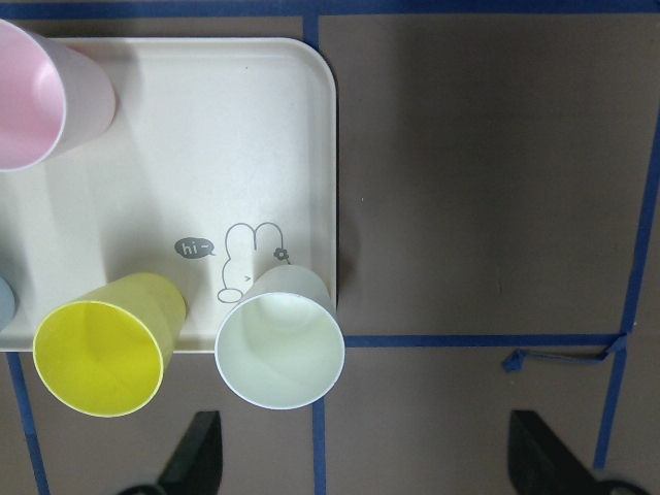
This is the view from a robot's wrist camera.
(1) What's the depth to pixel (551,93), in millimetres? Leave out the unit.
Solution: 319
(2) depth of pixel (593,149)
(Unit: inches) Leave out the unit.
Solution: 13.0
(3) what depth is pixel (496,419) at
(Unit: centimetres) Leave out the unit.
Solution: 39.5
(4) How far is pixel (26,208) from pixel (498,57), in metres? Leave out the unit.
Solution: 0.341
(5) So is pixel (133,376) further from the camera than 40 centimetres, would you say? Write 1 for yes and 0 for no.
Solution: 0
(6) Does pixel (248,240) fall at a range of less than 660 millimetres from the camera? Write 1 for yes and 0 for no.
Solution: 1
